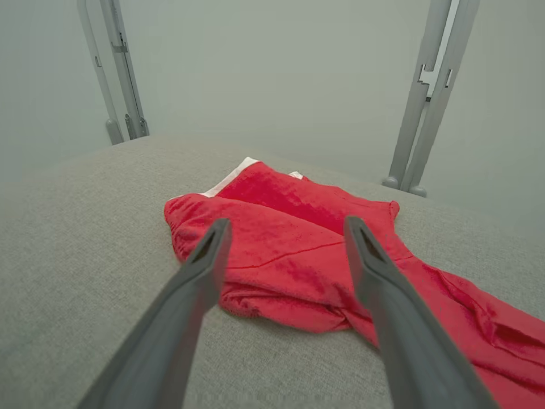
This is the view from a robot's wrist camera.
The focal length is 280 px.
Distance between the spot at (402, 180) and the spot at (13, 21) please
Report lengths in m. Roughly is fine. Answer in JSON.

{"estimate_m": 1.15}

The spot at (349, 170) and the spot at (104, 209): which of them is farther from the lens? Answer in JSON.

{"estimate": "spot at (349, 170)"}

checking depth order, the spot at (406, 147) or the spot at (41, 47) nearer the camera? Answer in JSON.

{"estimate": "spot at (406, 147)"}

Going by depth from the camera, is the spot at (214, 344) the nearer one relative to the spot at (13, 21)? Answer in JSON.

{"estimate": true}

What's the distance from my viewpoint to the spot at (402, 180) in m? Roughly is fine. Answer in JSON.

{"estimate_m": 0.71}

